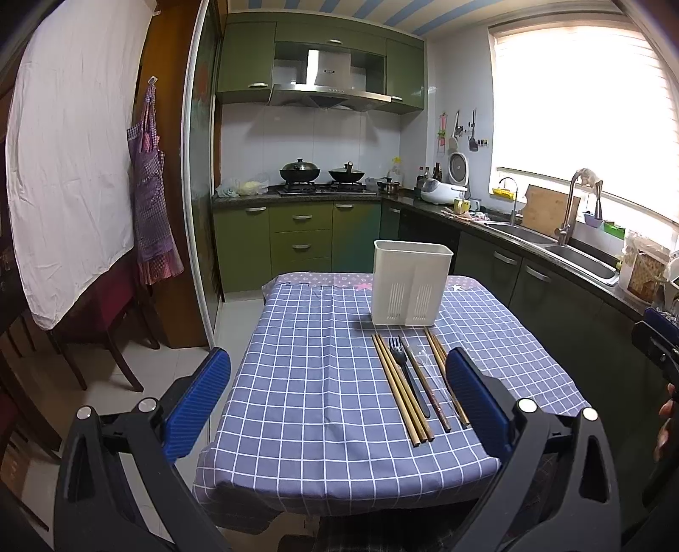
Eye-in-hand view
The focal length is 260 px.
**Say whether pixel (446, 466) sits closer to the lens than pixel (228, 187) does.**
yes

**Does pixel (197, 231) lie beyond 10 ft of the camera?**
no

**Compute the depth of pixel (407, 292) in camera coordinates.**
roughly 1.6 ft

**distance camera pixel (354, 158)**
roughly 7.7 ft

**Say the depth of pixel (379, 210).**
roughly 6.7 ft

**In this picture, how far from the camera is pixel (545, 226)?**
roughly 3.7 ft

